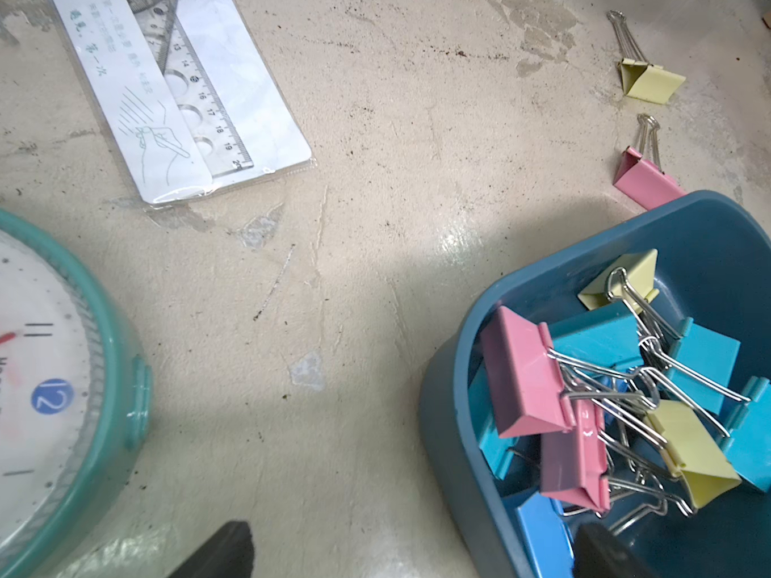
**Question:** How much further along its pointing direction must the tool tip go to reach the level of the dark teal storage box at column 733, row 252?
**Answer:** Approx. 170mm

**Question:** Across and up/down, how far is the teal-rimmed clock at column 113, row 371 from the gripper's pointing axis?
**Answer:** Left by 97mm / up by 23mm

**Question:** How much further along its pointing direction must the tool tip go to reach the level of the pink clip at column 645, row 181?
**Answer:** Approx. 232mm

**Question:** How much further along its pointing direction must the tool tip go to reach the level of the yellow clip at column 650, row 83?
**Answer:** Approx. 309mm

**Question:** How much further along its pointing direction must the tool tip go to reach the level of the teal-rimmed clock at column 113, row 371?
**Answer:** Approx. 37mm

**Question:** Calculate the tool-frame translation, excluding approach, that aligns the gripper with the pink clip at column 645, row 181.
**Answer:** Right by 162mm / up by 51mm

